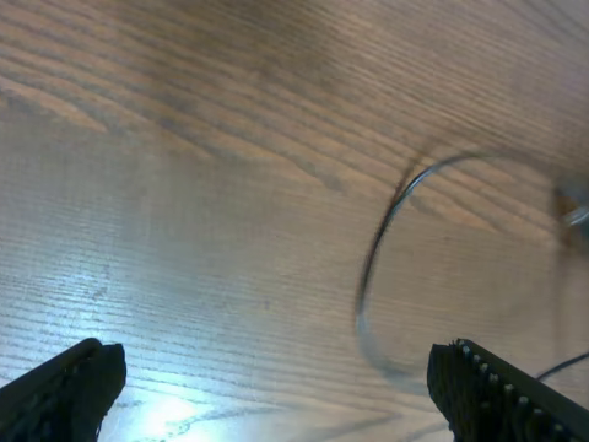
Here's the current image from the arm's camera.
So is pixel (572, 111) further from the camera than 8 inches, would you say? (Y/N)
Y
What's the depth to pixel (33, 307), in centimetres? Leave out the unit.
25.4
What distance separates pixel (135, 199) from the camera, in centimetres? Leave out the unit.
26.9
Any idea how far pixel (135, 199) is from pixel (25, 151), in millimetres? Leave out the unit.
73
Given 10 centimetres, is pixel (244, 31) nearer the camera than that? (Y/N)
N
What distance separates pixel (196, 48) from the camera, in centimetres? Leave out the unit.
27.4
